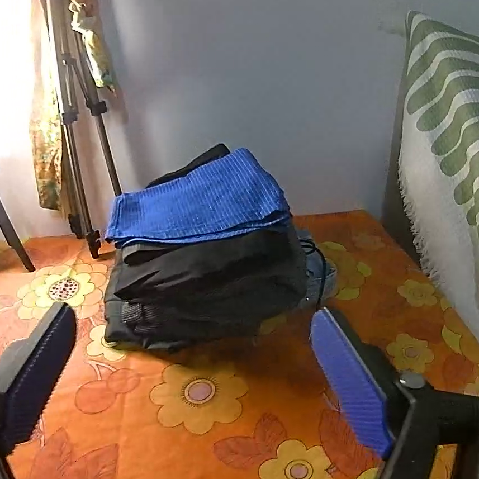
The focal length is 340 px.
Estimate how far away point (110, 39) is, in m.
0.522
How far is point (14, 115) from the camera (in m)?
0.553
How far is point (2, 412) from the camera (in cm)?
6.1
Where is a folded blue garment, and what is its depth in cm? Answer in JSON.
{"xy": [198, 199], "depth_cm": 43.9}
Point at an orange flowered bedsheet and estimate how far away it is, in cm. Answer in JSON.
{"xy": [179, 450], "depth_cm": 27.7}
